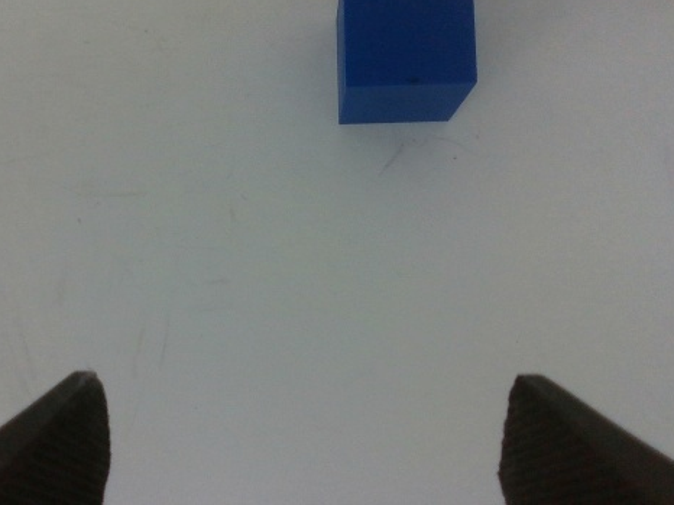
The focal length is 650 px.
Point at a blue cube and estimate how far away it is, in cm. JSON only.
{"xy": [408, 49], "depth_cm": 24.9}
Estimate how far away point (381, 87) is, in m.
0.248
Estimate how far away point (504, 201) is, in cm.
29.2
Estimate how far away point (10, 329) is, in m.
0.297
